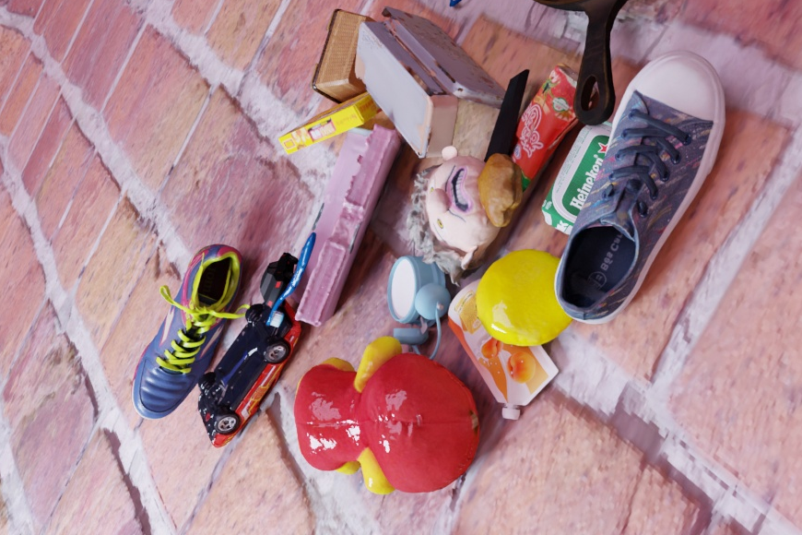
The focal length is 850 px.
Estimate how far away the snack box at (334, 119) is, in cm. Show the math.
Endpoints: (282, 147), (376, 104)
Physical size ≈ 12.8 cm
Apparent size = sqrt((376 - 282)^2 + (147 - 104)^2) = 103 px
Distance = focal length * physical size / apparent size = 850 * 12.8 / 103 = 105.6 cm
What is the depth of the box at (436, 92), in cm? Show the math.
Endpoints: (359, 25), (486, 147)
Physical size ≈ 19.4 cm
Apparent size = sqrt((486 - 359)^2 + (147 - 25)^2) = 176 px
Distance = focal length * physical size / apparent size = 850 * 19.4 / 176 = 93.7 cm
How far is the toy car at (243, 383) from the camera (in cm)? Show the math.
Endpoints: (290, 303), (205, 430)
Physical size ≈ 18.4 cm
Apparent size = sqrt((290 - 205)^2 + (430 - 303)^2) = 153 px
Distance = focal length * physical size / apparent size = 850 * 18.4 / 153 = 102.2 cm
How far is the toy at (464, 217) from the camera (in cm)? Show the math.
Endpoints: (503, 154), (418, 253)
Physical size ≈ 12.2 cm
Apparent size = sqrt((503 - 418)^2 + (253 - 154)^2) = 130 px
Distance = focal length * physical size / apparent size = 850 * 12.2 / 130 = 79.8 cm
